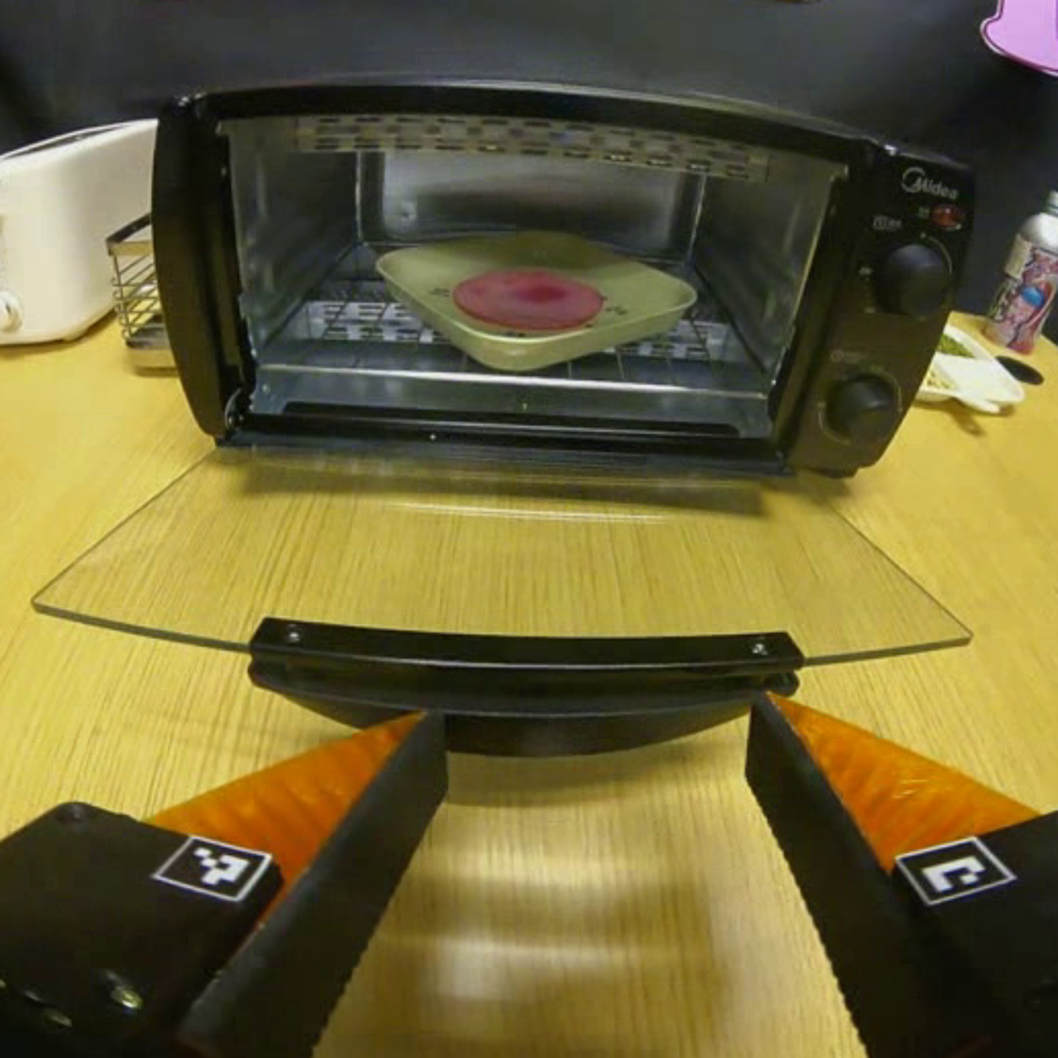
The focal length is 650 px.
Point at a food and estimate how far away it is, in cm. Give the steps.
Location: (508, 297)
Endpoints: (452, 292), (601, 304)
Size in the image = sqrt((601 - 452)**2 + (304 - 292)**2) = 149 px
Physical size ~ 7.6 cm
Depth = focal length * physical size / size in the image = 650 * 7.6 / 149 = 33.2 cm
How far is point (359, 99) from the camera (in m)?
0.18
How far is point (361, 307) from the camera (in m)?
0.33
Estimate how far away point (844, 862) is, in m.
0.08
